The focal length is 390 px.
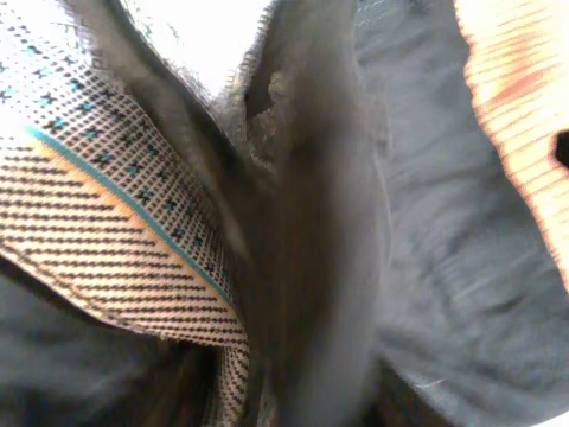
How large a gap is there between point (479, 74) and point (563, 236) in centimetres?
11.7

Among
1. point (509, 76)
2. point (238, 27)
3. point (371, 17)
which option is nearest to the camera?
point (238, 27)

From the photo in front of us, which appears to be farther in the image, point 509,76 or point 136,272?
point 509,76

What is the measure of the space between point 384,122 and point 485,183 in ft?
0.24

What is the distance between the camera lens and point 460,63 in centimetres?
20.8

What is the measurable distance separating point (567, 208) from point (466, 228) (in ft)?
0.23

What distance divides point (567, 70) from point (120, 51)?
0.783 feet

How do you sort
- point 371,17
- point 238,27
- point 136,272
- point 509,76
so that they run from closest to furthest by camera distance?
point 136,272
point 238,27
point 371,17
point 509,76

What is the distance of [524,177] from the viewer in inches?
8.97

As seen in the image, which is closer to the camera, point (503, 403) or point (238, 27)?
point (238, 27)

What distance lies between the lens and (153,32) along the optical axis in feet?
0.52

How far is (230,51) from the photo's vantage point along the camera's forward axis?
16.2 cm

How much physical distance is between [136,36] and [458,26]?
162 mm

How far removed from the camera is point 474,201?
224mm

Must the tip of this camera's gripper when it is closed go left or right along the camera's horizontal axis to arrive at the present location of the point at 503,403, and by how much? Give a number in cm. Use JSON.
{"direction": "right", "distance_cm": 12.0}

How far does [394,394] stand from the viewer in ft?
0.21

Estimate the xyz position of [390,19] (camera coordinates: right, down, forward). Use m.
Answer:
(0.054, -0.099, 0.196)

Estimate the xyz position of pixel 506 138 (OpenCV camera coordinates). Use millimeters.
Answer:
(127, -43, 221)

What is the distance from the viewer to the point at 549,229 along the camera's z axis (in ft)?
0.78

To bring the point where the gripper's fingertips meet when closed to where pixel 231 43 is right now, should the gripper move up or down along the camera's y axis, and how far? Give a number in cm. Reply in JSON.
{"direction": "up", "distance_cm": 10.6}

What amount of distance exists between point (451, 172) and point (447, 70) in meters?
0.06

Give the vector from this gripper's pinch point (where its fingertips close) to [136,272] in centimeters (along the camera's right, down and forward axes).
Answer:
(-3.9, -1.8, 1.1)

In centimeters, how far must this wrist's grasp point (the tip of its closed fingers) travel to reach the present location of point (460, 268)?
17.2

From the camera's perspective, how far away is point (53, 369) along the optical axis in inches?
6.75

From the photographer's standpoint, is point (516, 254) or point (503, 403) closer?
point (503, 403)

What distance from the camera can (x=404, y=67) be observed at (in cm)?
20.3

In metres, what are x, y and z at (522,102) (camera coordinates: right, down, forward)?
(0.135, -0.063, 0.219)
